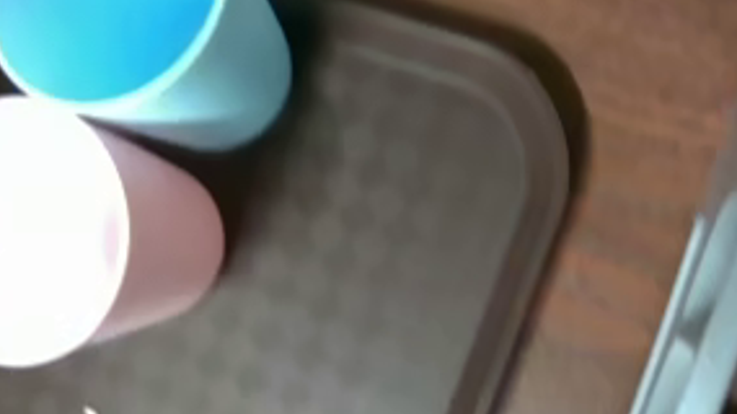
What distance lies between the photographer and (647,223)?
28.1cm

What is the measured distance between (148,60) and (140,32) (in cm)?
1.0

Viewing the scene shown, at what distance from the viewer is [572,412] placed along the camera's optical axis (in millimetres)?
282

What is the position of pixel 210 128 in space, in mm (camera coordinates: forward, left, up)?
(288, 52, 26)

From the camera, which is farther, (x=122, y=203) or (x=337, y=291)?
(x=337, y=291)

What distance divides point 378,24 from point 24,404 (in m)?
0.206

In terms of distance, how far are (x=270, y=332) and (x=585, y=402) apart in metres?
0.118

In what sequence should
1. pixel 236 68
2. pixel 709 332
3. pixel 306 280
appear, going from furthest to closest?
pixel 306 280 > pixel 236 68 > pixel 709 332

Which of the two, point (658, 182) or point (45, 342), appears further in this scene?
point (658, 182)

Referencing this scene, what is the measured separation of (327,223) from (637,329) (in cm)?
11.7

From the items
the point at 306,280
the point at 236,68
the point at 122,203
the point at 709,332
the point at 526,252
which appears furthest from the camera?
the point at 306,280

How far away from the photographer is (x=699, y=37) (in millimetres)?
282

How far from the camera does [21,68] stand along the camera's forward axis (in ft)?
0.836

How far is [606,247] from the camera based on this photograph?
28.4 cm

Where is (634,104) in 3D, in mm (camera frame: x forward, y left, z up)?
(286, -92, 35)

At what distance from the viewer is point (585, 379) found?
28.2 centimetres

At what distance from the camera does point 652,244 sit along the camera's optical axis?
0.918 feet

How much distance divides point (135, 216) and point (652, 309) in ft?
0.554

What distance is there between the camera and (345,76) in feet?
1.032

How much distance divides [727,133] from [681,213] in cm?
3.0

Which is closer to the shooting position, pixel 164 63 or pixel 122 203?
pixel 122 203

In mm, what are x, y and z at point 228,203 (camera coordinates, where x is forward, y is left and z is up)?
(323, 52, 1)

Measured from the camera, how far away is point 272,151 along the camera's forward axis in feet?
1.050
